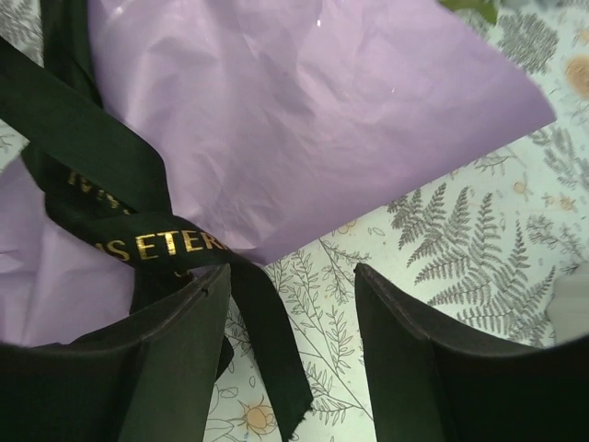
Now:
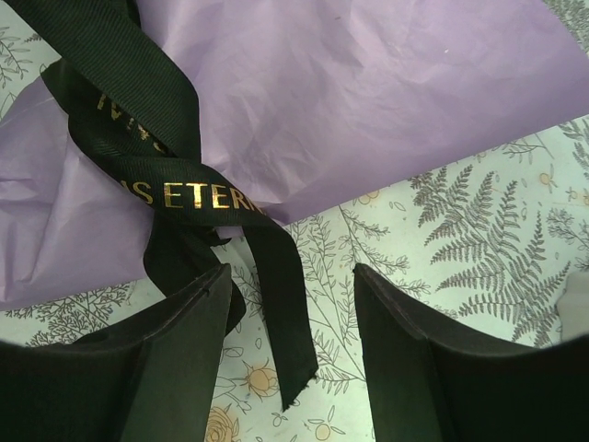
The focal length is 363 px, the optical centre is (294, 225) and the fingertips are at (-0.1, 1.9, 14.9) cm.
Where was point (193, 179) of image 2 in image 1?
[164, 228]
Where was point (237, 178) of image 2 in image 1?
[211, 228]
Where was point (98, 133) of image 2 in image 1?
[70, 205]
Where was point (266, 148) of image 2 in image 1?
[234, 198]
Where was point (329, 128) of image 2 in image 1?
[291, 174]
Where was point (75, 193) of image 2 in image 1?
[56, 263]
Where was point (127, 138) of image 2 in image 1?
[98, 207]
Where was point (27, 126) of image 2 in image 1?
[9, 201]
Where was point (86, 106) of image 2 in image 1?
[59, 183]
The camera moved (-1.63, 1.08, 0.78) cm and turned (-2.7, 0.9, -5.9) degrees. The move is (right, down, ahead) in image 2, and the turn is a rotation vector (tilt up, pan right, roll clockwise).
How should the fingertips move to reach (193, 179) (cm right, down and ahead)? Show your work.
Same point in image 1: (164, 228)
Lens distortion: small
Corrected for the turn = (164, 228) rotated by (2.7, -0.9, 5.9) degrees = (159, 197)
Disparity in x = 159 - 193 = -34 px
Pixels from centre = 159 - 294 = -135 px
Depth = (focal length * move right - pixels from centre * move ahead) / disparity = (363 * (-1.63) - (-135) * 0.78) / (-34) = (-591.69 - (-105.3)) / (-34) = -486.39 / (-34) = 14.3 cm
Right of the camera = (x - centre x) * depth / focal length = (193 - 294) * 14.3 / 363 = -4.0 cm
Down from the camera = (y - centre y) * depth / focal length = (179 - 225) * 14.3 / 363 = -1.8 cm
Offset = (right, down, depth) - fingertips = (-4.0, -1.8, 14.3) - (-0.1, 1.9, 14.9) = (-3.9, -3.7, -0.6) cm
Between the fingers? no
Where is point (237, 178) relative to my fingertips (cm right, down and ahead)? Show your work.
Same point in image 1: (211, 228)
Lens distortion: small
Corrected for the turn = (211, 228) rotated by (2.7, -0.9, 5.9) degrees = (206, 202)
Disparity in x = 206 - 237 = -31 px
Pixels from centre = 206 - 294 = -88 px
Depth = (focal length * move right - pixels from centre * move ahead) / disparity = (363 * (-1.63) - (-88) * 0.78) / (-31) = (-591.69 - (-68.64)) / (-31) = -523.05 / (-31) = 16.9 cm
Right of the camera = (x - centre x) * depth / focal length = (237 - 294) * 16.9 / 363 = -2.7 cm
Down from the camera = (y - centre y) * depth / focal length = (178 - 225) * 16.9 / 363 = -2.2 cm
Offset = (right, down, depth) - fingertips = (-2.7, -2.2, 16.9) - (-0.1, 1.9, 14.9) = (-2.6, -4.1, 2.0) cm
Between the fingers? no
